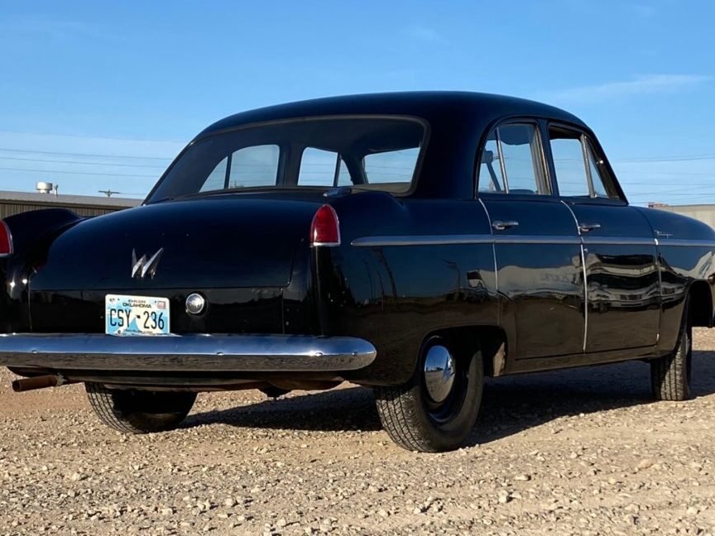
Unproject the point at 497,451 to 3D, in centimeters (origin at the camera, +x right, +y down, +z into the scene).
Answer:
(65, 85, 517)

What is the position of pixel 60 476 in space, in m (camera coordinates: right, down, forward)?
(-1.21, 0.85, 4.55)

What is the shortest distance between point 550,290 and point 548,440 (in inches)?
29.6

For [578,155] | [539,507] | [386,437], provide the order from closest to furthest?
[539,507] → [386,437] → [578,155]

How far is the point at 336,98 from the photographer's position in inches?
231

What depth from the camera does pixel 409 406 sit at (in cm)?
485

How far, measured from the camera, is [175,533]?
3.58 metres

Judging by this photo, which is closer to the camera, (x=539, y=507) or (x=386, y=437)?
(x=539, y=507)

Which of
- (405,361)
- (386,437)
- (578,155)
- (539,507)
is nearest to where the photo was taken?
(539,507)

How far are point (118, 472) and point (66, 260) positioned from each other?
0.97 meters

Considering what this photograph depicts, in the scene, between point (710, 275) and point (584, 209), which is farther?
point (710, 275)

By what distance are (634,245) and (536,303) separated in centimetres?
120

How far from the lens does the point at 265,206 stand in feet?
15.8

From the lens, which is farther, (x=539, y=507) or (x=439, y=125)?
(x=439, y=125)

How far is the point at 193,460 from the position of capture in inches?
196

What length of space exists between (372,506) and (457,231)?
1.57 meters

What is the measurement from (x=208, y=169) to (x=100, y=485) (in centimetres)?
203

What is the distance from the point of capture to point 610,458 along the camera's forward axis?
4990 mm

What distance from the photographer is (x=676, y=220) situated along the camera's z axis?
7091 millimetres

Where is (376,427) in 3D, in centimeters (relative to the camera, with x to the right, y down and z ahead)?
(10, 85, 598)

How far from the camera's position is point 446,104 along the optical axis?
18.3 ft

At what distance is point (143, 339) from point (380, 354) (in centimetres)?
98

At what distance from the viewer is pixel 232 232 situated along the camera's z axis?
15.3 ft
